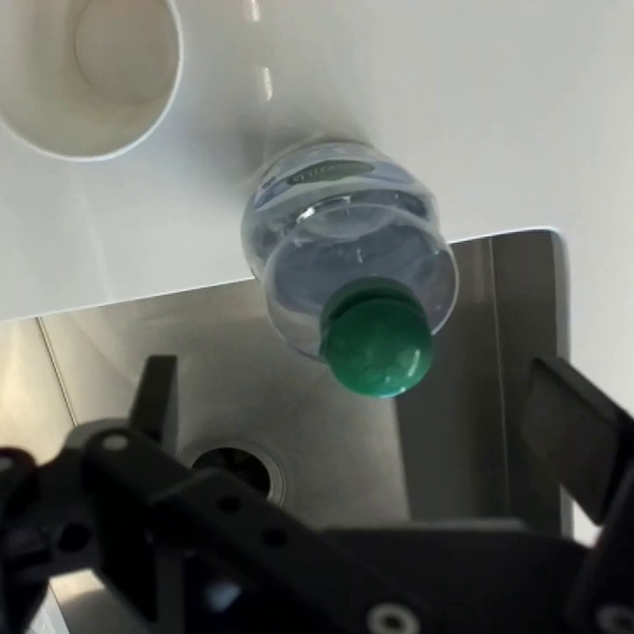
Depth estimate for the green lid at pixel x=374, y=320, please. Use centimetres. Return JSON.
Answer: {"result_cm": 17.5}
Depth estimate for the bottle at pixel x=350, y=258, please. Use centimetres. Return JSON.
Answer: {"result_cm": 20.7}
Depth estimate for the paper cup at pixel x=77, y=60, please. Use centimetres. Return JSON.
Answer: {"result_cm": 35.8}
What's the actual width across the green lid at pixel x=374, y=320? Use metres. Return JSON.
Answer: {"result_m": 0.030}
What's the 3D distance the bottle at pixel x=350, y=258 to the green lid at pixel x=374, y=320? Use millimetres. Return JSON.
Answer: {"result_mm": 38}
